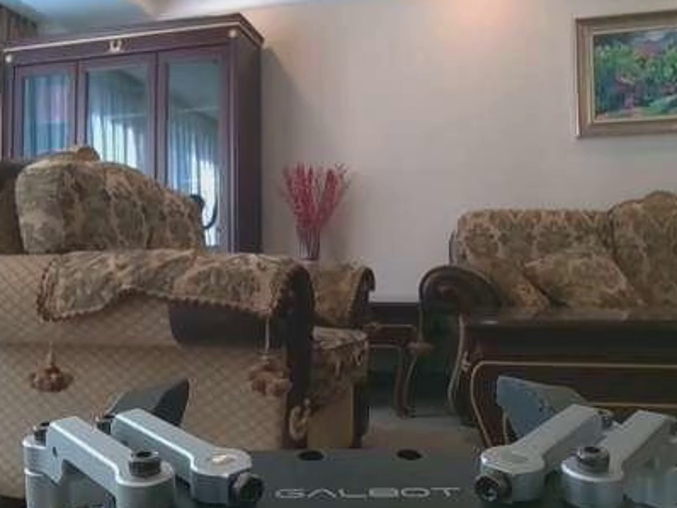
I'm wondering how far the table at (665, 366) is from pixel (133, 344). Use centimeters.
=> 119.8 centimeters
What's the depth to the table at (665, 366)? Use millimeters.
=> 1527 millimeters
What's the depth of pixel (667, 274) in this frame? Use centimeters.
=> 309.5 centimeters
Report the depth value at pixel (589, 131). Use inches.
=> 137.6 inches
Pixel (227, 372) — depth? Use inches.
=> 61.2 inches
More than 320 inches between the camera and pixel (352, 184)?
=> no
